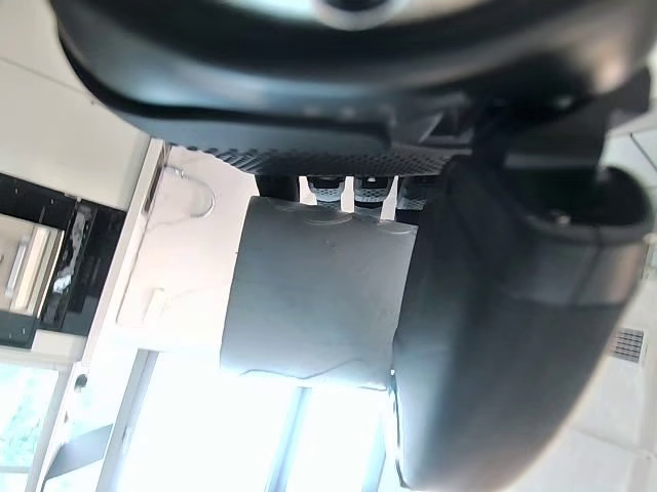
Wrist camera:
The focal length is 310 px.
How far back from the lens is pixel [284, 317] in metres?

0.103 m.

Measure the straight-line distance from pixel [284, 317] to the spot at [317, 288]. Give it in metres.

0.015 m.

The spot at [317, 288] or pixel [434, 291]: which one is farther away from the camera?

The spot at [317, 288].

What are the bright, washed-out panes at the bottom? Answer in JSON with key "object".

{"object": "windows"}

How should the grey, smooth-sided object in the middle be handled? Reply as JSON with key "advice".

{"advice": "Grip it gently but firmly by its opposite sides, and keep it steady when moving it."}

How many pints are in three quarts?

There are six pints in three quarts.

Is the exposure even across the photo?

No, the windows and nearby areas are washed out by bright light, while the gripper is dark.

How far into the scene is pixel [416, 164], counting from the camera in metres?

0.072 m.

